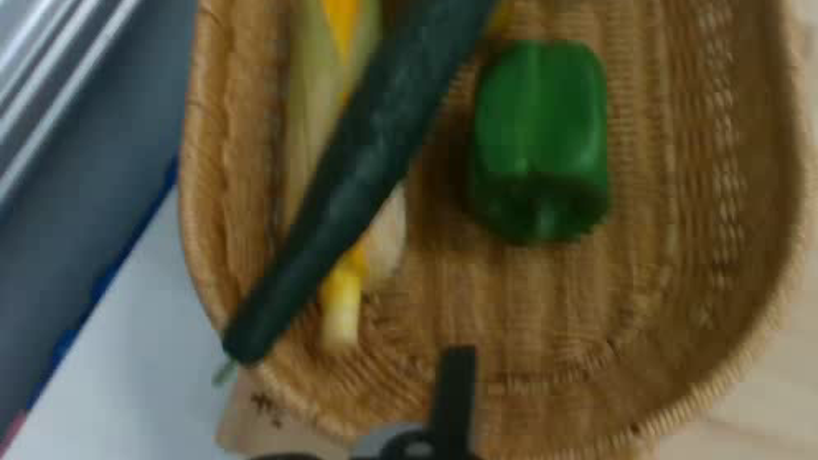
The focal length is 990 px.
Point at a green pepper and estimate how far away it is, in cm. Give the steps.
Location: (540, 124)
Opposite edges: (539, 43), (539, 243)
Apparent span = 243 - 43 = 200 px
Actual span ~ 9.2 cm
Distance = focal length * actual span / apparent span = 990 * 9.2 / 200 = 45.5 cm
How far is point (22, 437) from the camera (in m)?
0.46
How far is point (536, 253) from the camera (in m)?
0.47
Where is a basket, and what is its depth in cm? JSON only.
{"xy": [611, 337], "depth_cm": 45.2}
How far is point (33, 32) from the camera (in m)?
0.51
